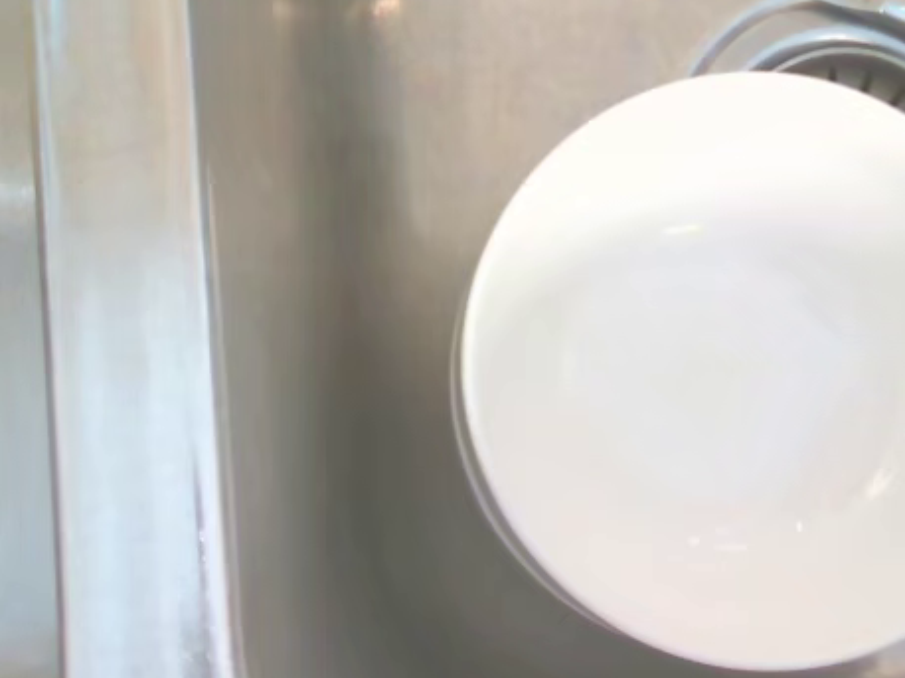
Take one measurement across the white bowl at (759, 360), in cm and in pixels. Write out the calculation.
True size ≈ 15.9 cm
Edge pixels: (666, 649), (851, 92)
Apparent size = sqrt((851 - 666)^2 + (649 - 92)^2) = 587 px
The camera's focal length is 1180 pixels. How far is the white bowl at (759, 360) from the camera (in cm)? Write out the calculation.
Distance = focal length * true size / apparent size = 1180 * 15.9 / 587 = 32.0 cm
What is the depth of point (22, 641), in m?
0.415
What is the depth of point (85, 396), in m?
0.231
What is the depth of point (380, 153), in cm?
42.1
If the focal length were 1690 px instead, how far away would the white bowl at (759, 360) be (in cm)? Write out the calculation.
Distance = focal length * true size / apparent size = 1690 * 15.9 / 587 = 45.8 cm
